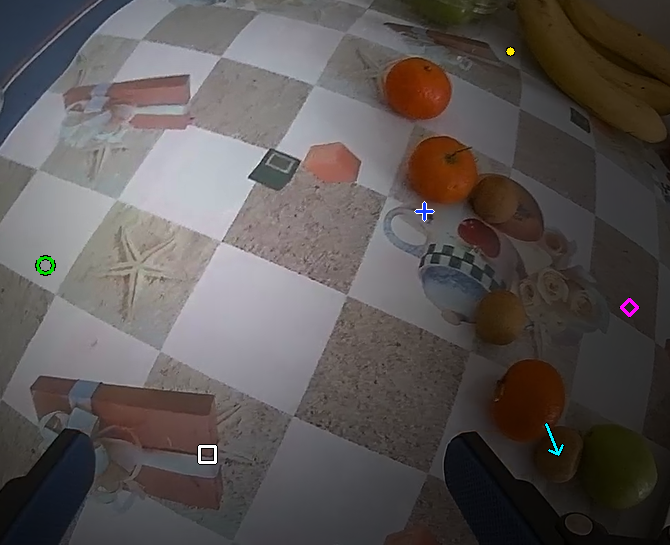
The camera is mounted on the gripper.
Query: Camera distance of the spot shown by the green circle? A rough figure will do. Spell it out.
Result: eighteen centimetres
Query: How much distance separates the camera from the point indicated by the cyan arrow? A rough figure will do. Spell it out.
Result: sixteen centimetres
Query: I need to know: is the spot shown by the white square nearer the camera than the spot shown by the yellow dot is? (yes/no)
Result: yes
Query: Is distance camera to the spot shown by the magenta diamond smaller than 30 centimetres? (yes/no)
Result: yes
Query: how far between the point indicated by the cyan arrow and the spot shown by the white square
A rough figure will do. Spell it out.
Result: sixteen centimetres
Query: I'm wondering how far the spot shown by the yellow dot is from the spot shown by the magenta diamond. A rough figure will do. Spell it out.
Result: twenty-three centimetres
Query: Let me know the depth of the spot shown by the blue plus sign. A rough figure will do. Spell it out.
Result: twenty-two centimetres
